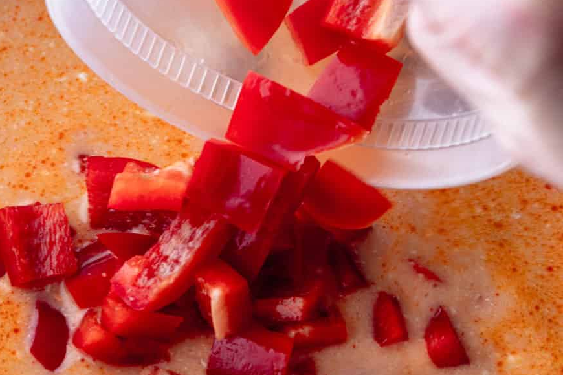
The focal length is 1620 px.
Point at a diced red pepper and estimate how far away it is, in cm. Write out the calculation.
Pixel: (286, 123)
Opposite edges: (233, 110), (362, 138)
Size in pixels = sqrt((362 - 233)^2 + (138 - 110)^2) = 132 px
True size: about 3.0 cm
Depth = focal length * true size / size in pixels = 1620 * 3.0 / 132 = 36.8 cm
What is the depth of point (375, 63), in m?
0.371
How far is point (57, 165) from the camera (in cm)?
42.7
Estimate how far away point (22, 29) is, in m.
0.454
